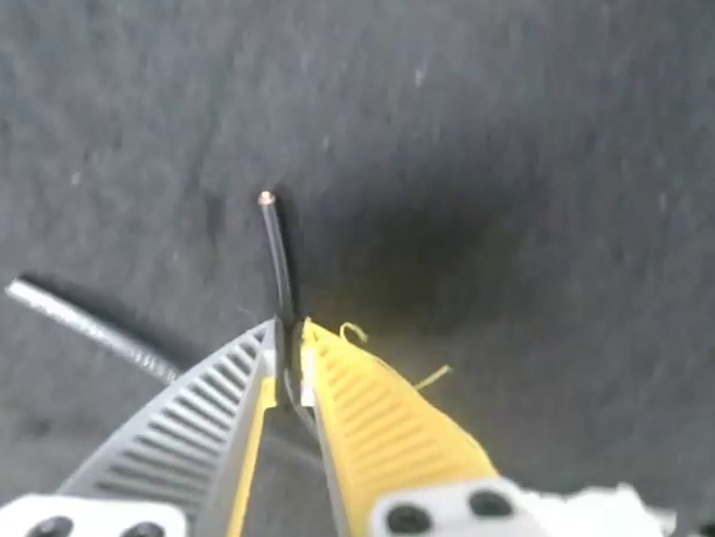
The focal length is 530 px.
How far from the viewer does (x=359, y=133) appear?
10.0 cm

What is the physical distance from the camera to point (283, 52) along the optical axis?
0.301 ft

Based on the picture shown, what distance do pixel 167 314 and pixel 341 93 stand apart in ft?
0.210

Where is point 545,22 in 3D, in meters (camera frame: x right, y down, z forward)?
(0.032, -0.041, 0.090)

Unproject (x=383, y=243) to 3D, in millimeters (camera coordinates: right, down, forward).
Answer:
(6, -5, 113)

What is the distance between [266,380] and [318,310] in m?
0.020

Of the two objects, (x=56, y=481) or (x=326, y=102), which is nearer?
(x=326, y=102)

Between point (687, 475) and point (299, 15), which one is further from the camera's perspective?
point (687, 475)

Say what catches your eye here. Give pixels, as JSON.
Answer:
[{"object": "thin black cord", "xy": [279, 254]}]

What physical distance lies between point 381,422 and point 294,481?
0.072 m

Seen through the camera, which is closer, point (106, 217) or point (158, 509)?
point (158, 509)

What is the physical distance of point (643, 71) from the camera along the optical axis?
9.5 centimetres

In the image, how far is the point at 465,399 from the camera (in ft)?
0.451

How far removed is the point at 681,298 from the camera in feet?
0.399

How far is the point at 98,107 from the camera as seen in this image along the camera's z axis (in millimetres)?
96

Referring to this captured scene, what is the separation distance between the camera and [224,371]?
105 mm

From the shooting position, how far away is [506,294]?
0.394ft

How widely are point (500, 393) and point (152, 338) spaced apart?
0.087m
